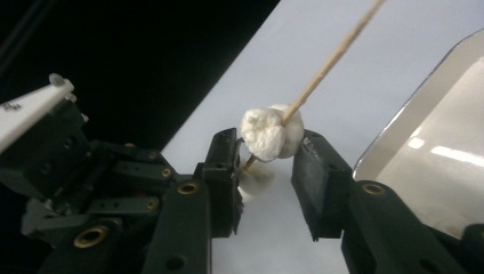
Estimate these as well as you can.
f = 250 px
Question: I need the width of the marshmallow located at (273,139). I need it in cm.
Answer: 2.3

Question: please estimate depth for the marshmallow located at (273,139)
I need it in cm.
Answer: 8.7

